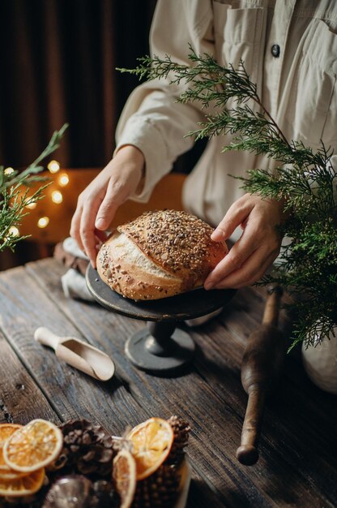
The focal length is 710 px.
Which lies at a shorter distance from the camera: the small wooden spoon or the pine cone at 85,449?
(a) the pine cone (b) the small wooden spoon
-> a
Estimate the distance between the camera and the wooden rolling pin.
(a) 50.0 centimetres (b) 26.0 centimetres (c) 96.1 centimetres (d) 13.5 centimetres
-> c
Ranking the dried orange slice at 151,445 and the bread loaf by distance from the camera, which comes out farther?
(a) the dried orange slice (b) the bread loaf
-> b
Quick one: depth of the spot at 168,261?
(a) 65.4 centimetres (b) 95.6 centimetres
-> b
